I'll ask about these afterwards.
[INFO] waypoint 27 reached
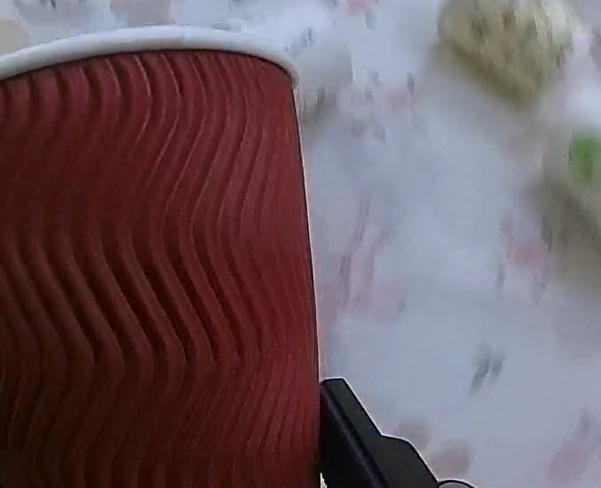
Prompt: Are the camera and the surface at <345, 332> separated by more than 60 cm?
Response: no

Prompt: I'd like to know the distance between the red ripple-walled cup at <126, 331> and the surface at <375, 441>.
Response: Looks like 5.1 cm.

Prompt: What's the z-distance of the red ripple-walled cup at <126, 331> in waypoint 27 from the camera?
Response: It's 7.6 cm away.

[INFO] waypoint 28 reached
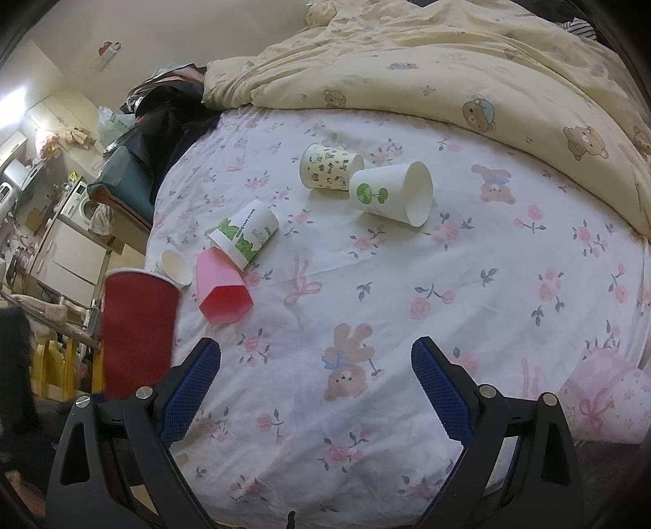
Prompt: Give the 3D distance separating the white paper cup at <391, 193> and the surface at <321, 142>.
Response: That's roughly 25.0 cm.

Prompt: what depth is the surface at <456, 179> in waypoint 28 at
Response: I'd say 25.7 cm.

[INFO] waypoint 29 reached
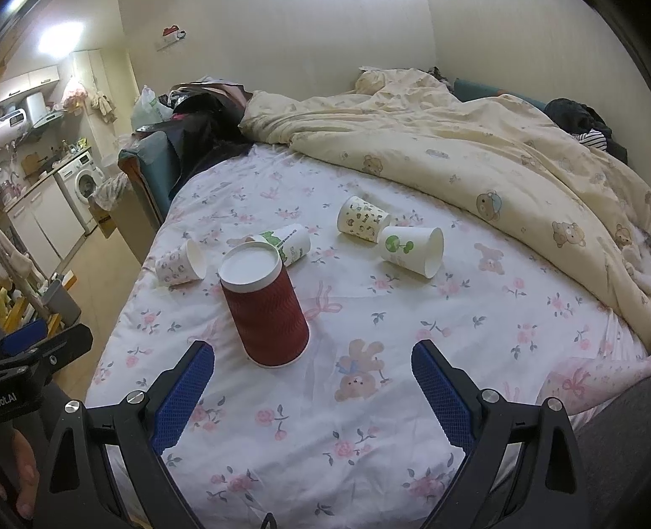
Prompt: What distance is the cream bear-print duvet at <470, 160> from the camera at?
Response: 47.1 cm or so.

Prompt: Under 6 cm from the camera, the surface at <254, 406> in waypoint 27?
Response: no

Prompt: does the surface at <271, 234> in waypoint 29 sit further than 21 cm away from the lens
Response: yes

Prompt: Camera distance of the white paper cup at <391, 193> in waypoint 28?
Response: 23.7 cm, roughly.

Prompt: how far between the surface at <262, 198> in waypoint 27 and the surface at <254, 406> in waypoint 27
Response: About 3.4 cm apart.

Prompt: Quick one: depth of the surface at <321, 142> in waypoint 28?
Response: Roughly 41.9 cm.

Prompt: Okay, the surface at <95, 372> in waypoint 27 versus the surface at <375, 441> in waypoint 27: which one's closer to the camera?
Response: The surface at <95, 372> in waypoint 27 is in front.

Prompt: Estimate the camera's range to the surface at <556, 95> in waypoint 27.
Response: I'd estimate 28.4 cm.

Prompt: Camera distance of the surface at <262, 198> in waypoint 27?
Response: Its depth is about 8.8 cm.

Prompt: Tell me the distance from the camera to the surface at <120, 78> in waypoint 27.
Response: Around 7.4 cm.

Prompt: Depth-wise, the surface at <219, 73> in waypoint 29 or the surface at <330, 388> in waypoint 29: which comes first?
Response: Going with the surface at <330, 388> in waypoint 29.

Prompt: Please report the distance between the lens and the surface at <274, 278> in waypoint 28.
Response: Looks like 31.8 cm.

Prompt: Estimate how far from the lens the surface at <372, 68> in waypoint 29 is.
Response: The surface at <372, 68> in waypoint 29 sits about 128.3 cm away.

